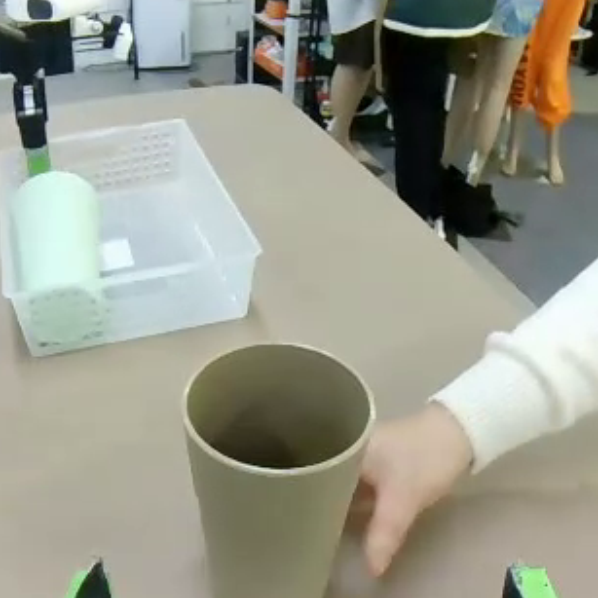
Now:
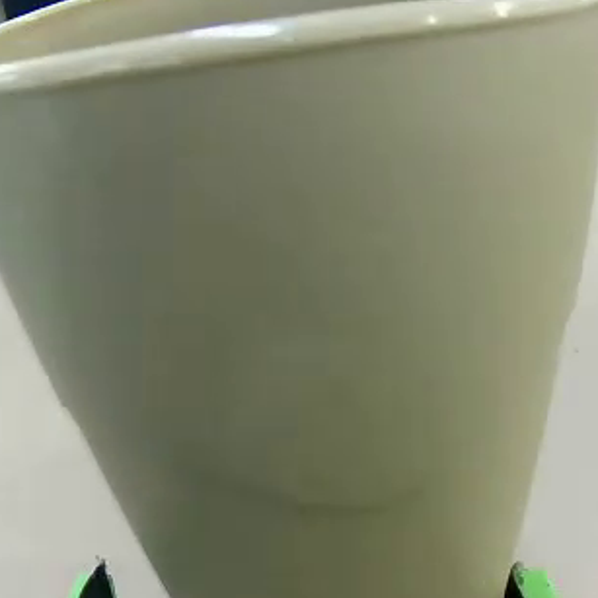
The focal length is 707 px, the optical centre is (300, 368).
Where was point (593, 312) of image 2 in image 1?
hidden
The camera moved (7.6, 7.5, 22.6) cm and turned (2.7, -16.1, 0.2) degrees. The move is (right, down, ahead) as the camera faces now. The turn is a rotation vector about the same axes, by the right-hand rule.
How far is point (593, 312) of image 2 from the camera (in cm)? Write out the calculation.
Same point in image 1: hidden, so can't triangulate
Depth by eye ≈ 28.6 cm
